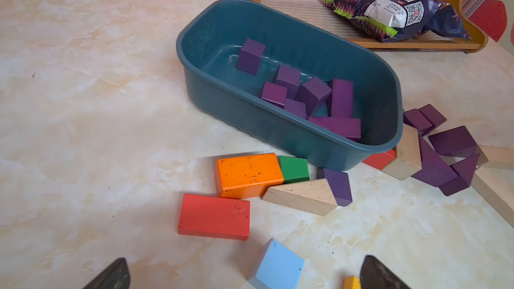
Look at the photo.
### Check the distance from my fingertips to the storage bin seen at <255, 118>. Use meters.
About 0.150 meters.

